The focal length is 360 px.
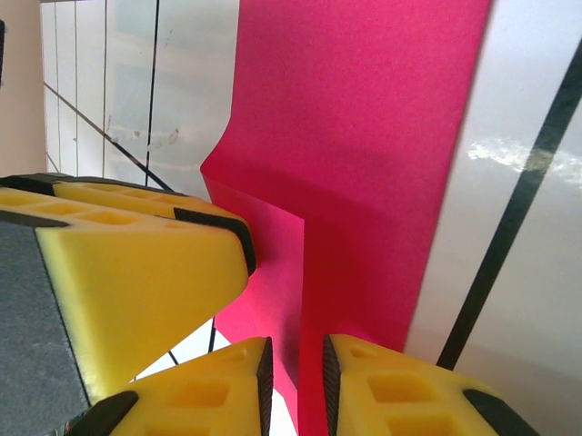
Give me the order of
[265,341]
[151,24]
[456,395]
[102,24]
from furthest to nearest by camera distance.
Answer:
[102,24]
[151,24]
[265,341]
[456,395]

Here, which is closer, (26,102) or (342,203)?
(342,203)

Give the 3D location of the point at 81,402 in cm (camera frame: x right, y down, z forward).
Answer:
(-4.1, 3.5, 6.9)

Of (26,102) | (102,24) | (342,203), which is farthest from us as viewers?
(26,102)

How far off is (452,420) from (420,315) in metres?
0.04

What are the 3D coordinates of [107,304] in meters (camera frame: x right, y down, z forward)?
(-0.035, 0.016, 0.069)

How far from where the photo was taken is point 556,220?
0.07 meters

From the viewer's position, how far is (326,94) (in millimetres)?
107

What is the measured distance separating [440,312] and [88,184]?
111 millimetres

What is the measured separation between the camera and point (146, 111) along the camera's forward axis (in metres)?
0.22

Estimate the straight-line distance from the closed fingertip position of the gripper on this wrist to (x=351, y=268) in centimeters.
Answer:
2.9

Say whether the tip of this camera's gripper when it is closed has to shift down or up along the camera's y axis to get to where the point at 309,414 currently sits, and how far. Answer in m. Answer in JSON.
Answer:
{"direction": "down", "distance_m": 0.033}

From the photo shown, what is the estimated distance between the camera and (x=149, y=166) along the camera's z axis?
221mm

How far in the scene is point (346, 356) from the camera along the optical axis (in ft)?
0.25

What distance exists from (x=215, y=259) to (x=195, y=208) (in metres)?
0.03

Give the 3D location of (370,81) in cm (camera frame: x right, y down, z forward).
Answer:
(2.1, -3.7, 9.5)

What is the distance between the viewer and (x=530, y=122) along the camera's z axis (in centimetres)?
6.9

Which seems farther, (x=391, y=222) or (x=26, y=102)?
(x=26, y=102)

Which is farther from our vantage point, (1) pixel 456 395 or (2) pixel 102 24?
(2) pixel 102 24

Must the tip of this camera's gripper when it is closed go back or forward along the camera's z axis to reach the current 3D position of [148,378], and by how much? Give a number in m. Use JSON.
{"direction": "back", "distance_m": 0.025}

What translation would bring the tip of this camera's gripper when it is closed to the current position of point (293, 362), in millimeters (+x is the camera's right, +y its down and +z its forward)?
(-1, 16, 34)

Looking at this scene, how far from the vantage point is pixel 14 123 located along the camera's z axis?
515 millimetres

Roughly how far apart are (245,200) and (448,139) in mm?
82

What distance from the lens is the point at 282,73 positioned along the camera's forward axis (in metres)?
0.12

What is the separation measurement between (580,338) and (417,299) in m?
0.03

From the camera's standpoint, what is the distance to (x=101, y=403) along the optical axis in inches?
2.38
